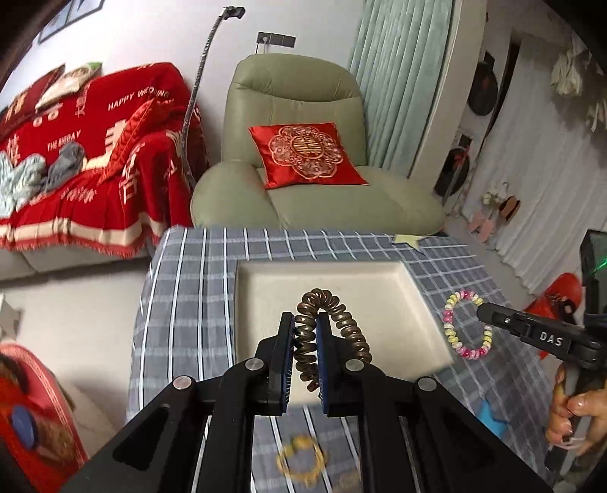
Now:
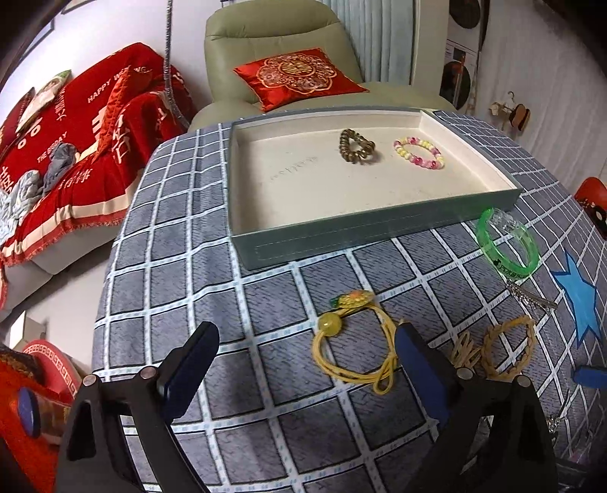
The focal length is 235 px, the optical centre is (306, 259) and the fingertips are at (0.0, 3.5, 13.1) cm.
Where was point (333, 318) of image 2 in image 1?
[289, 447]
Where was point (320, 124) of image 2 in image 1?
[311, 270]
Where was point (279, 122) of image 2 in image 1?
[277, 265]
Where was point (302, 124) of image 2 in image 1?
[296, 269]
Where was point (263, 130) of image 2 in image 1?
[262, 269]
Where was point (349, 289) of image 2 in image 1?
[301, 431]
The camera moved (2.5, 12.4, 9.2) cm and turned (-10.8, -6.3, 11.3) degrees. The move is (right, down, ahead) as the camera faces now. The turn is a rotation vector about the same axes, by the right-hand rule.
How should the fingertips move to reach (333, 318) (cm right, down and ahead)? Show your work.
Match in image 1: (289, 447)
Lens distortion: too large to triangulate
Depth by eye ~ 12.5 cm
Right of the camera = (x - centre x) * depth / focal length = (333 - 306) * 12.5 / 235 = 1.4 cm
Down from the camera = (y - centre y) * depth / focal length = (318 - 259) * 12.5 / 235 = 3.1 cm
Offset = (right, down, depth) - fingertips = (1.4, 3.1, 12.5) - (0.0, 3.5, 13.1) = (1.4, -0.4, -0.6) cm
Is that point where the fingertips would close? yes
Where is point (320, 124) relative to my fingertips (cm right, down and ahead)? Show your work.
Match in image 1: (311, 270)
Lens distortion: too large to triangulate
Depth by eye ~ 27.9 cm
Right of the camera ~ 1.8 cm
Down from the camera ~ -18.3 cm
Offset = (right, down, depth) - fingertips = (1.8, -18.3, 27.9) - (0.0, 3.5, 13.1) = (1.8, -21.8, 14.8) cm
Is that point where the fingertips would close? no
